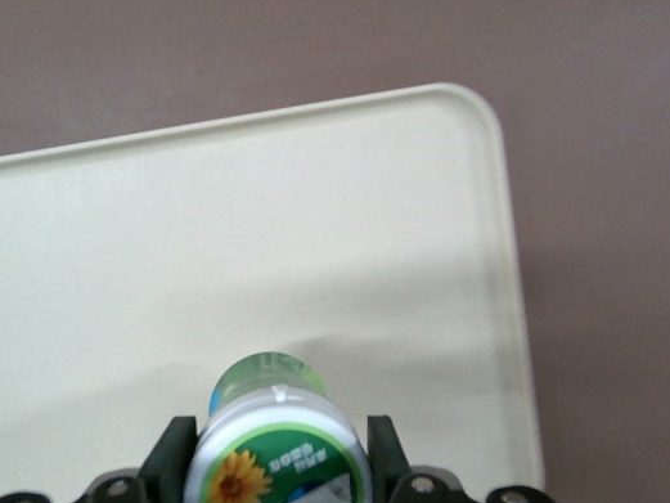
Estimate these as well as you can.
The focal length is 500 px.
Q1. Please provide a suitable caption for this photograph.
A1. A container with a green label and a yellow flower design is positioned between two black gripper fingers above a cream tray.

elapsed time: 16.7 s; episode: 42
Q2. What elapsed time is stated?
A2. The stated elapsed time is 16.7 s.

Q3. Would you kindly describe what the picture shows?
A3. The picture shows a white-lidded container with a green label and a yellow flower between black gripper fingers, with a cream tray with a rounded corner and a plain brown surface behind it.

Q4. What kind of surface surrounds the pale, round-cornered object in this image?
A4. It is surrounded by a plain, brownish surface.

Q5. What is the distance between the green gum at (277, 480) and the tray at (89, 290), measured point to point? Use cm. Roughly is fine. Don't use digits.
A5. twenty centimetres

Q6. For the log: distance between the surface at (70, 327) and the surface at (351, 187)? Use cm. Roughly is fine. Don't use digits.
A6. eighteen centimetres

